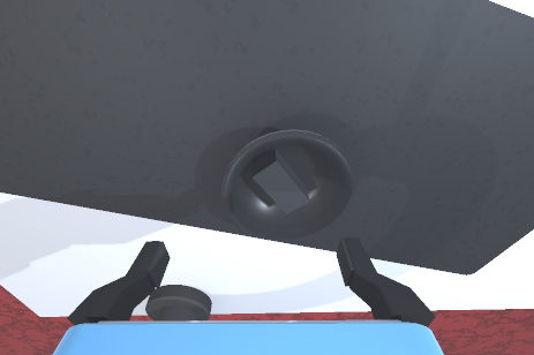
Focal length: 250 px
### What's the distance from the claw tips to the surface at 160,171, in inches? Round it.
Approx. 5 inches

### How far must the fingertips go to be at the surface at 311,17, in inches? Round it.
Approx. 6 inches

